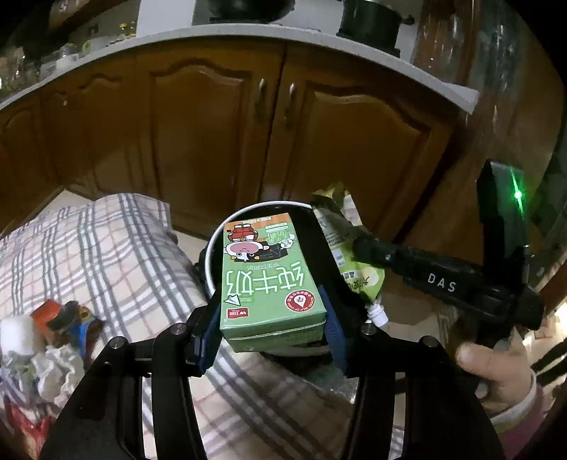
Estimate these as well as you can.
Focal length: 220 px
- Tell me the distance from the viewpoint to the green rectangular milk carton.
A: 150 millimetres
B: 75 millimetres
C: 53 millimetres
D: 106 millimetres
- D
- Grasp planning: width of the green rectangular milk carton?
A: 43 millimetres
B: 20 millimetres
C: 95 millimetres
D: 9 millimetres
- A
